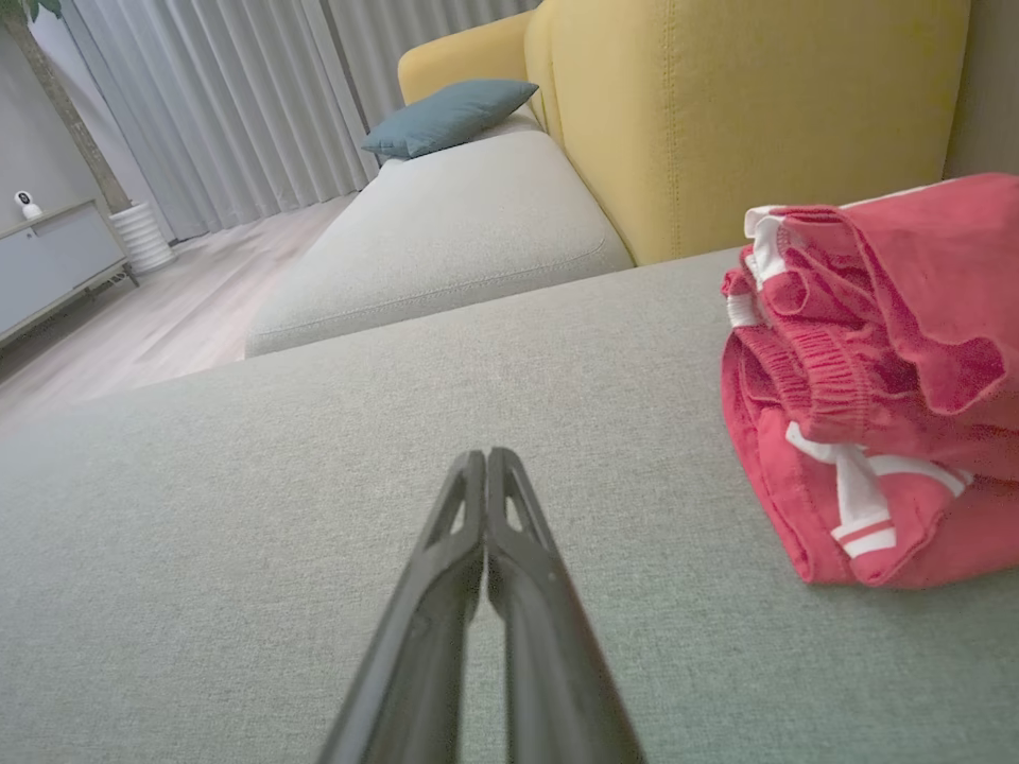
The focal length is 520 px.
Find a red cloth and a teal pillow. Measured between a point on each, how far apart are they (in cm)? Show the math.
Red cloth: pixel (939, 367), depth: about 16.2 cm
Teal pillow: pixel (472, 104), depth: about 159.9 cm
Offset in the image plane: about 98.4 cm
Depth offset = 159.9 - 16.2 = 143.7 cm
Distance = sqrt(offset in the image plane^2 + depth offset^2) = sqrt(98.4^2 + 143.7^2) = 174.2 cm
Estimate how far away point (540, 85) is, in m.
1.63
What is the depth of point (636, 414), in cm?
29.0
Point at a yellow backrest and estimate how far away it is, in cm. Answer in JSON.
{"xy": [727, 104], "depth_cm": 49.5}
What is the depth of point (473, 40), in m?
2.47
